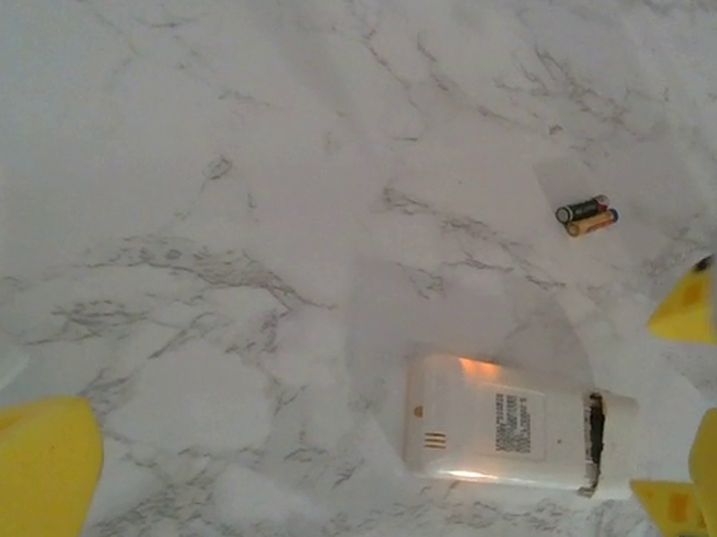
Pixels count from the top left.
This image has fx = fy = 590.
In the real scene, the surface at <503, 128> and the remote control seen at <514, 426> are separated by 18 cm, point to point.
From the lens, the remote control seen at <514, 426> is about 27 cm away.
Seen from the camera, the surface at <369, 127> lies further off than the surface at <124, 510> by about 10 cm.
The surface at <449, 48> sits 35 cm from the camera.
